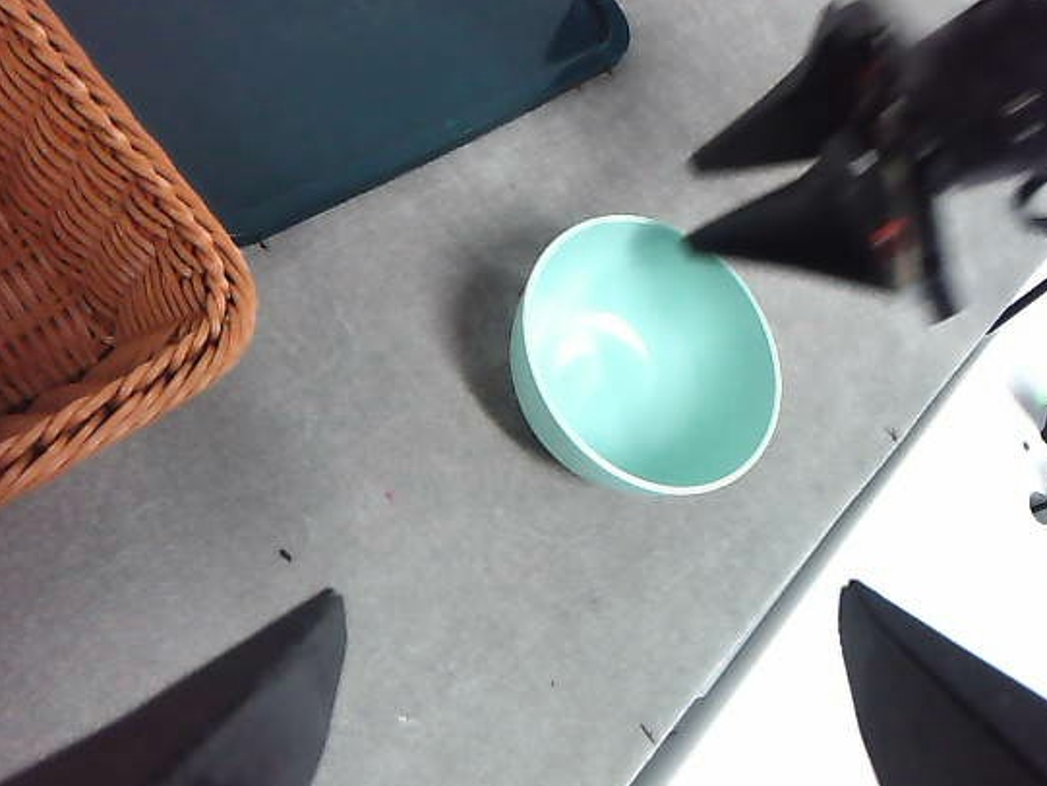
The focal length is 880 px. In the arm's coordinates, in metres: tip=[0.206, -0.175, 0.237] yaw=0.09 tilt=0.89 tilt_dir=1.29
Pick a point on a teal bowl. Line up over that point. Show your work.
Teal bowl: pixel (647, 378)
Going straight down, the gripper lands at: (341, 737)
Gap right in the image ~ 0.119 m
Gap up in the image ~ 0.158 m
Image right, in the arm's axes = (cos(yaw), sin(yaw)) = (cos(0.09), sin(0.09)) = (0.996, 0.090)
Image up, in the arm's axes = (-sin(yaw), cos(yaw)) = (-0.090, 0.996)
Move = gap right * image right + gap up * image up = 0.119 * (0.996, 0.090) + 0.158 * (-0.090, 0.996) = (0.104, 0.168) m
Goal = tip + move = (0.206, -0.175) + (0.104, 0.168) = (0.310, -0.007) m
Distance to move = sqrt(0.104**2 + 0.168**2) = 0.198 m
Lined up before the move (within 0.02 m)? 0.198 >= 0.02, so no
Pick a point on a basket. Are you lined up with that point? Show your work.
Basket: pixel (109, 299)
Going straight down, the gripper lands at: (341, 737)
Gap right in the image ~ -0.098 m
Gap up in the image ~ 0.132 m
Image right, in the arm's axes = (cos(yaw), sin(yaw)) = (cos(0.09), sin(0.09)) = (0.996, 0.090)
Image up, in the arm's axes = (-sin(yaw), cos(yaw)) = (-0.090, 0.996)
Move = gap right * image right + gap up * image up = -0.098 * (0.996, 0.090) + 0.132 * (-0.090, 0.996) = (-0.109, 0.123) m
Goal = tip + move = (0.206, -0.175) + (-0.109, 0.123) = (0.097, -0.052) m
Distance to move = sqrt((-0.109)**2 + 0.123**2) = 0.164 m
Lined up (within 0.02 m)? 0.164 >= 0.02, so no
